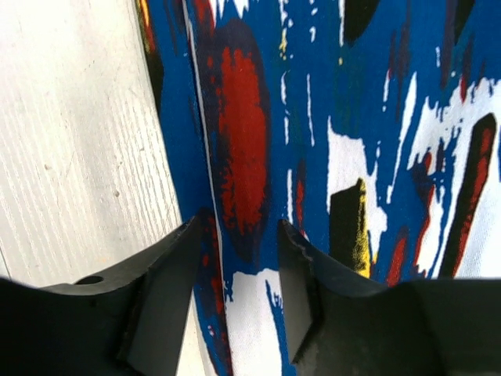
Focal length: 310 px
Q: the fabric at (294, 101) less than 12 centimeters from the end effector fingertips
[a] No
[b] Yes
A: b
